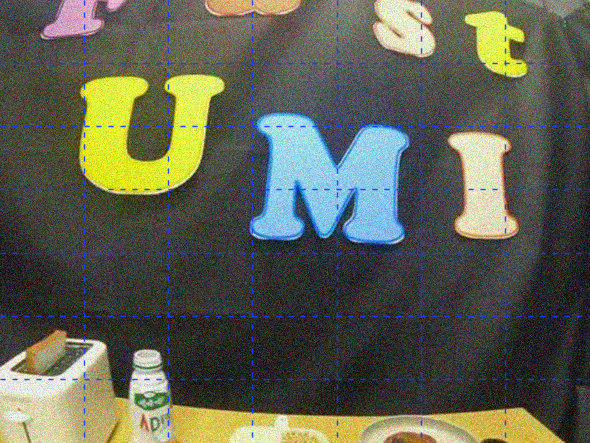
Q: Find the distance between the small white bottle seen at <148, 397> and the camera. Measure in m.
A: The z-distance from the camera to the small white bottle seen at <148, 397> is 0.429 metres.
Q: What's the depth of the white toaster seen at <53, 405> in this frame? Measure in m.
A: The z-distance from the camera to the white toaster seen at <53, 405> is 0.363 metres.
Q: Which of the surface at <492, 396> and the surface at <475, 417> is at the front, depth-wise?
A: Comparing the surface at <492, 396> with the surface at <475, 417>, the nearer to the camera is the surface at <475, 417>.
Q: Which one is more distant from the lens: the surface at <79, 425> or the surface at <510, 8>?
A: When the surface at <79, 425> and the surface at <510, 8> are compared by camera distance, the farther is the surface at <510, 8>.
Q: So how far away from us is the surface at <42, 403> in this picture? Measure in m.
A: The scene depth at the surface at <42, 403> is 0.357 metres.
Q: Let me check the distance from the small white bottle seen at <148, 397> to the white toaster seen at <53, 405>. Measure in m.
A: The direct distance between the small white bottle seen at <148, 397> and the white toaster seen at <53, 405> works out to 0.120 metres.
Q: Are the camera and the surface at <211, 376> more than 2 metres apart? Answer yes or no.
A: No
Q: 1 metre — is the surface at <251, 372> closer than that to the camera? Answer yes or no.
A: Yes
